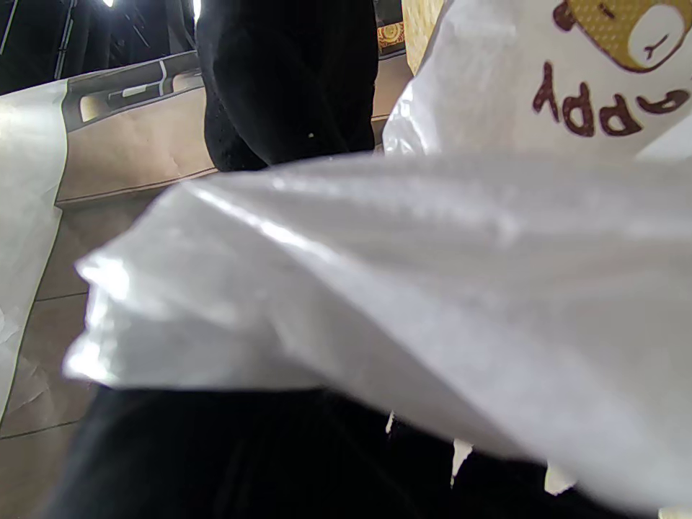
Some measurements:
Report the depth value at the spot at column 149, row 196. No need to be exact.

91 centimetres

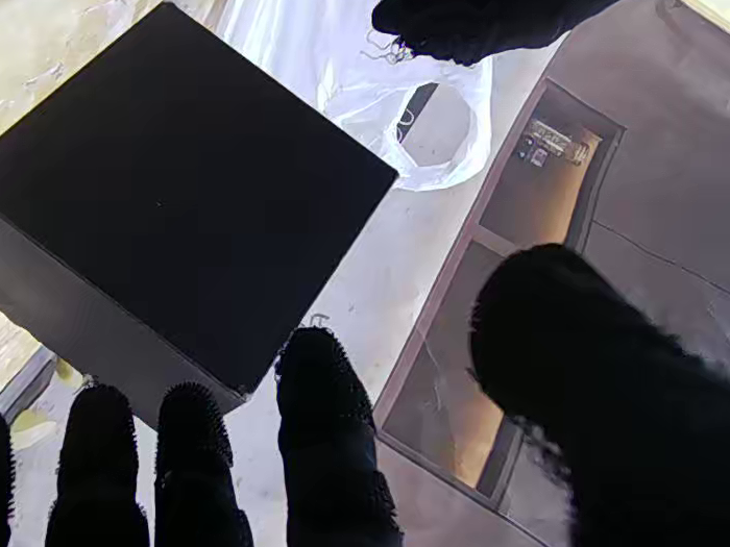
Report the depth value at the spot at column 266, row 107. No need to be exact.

27 centimetres

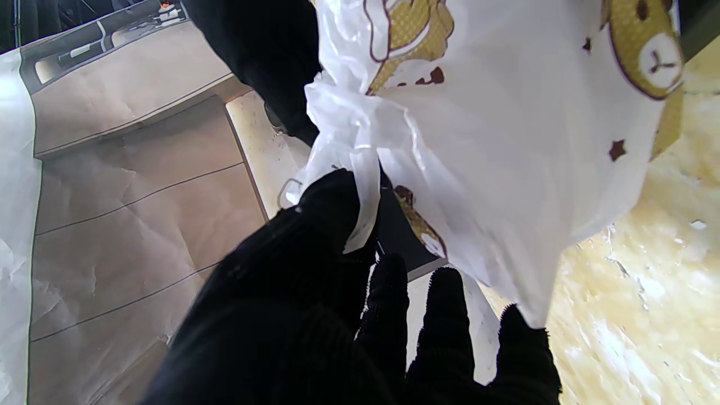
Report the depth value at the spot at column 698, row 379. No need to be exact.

20 centimetres

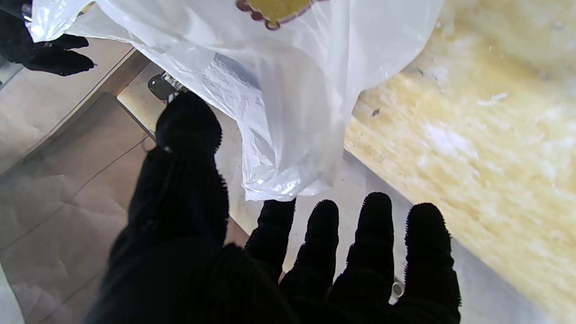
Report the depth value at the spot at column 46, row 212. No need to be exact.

65 centimetres

